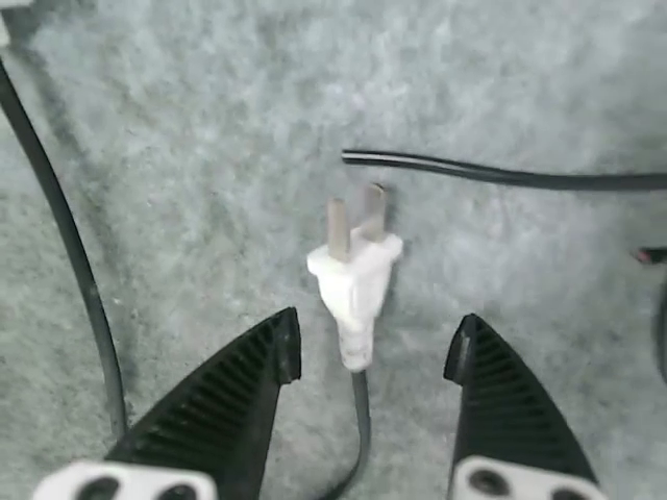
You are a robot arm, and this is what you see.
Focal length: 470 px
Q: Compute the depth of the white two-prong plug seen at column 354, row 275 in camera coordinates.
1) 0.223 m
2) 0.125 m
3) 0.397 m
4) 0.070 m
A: 2)
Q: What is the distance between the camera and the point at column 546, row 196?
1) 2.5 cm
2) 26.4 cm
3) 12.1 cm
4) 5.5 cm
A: 3)
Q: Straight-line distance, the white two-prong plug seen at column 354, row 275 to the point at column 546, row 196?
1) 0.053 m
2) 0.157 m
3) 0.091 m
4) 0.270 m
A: 1)
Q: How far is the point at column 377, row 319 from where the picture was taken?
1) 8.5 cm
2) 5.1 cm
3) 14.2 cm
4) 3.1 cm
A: 3)
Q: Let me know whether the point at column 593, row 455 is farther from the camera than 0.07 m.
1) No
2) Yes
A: 2)
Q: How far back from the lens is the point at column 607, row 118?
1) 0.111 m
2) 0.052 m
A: 1)
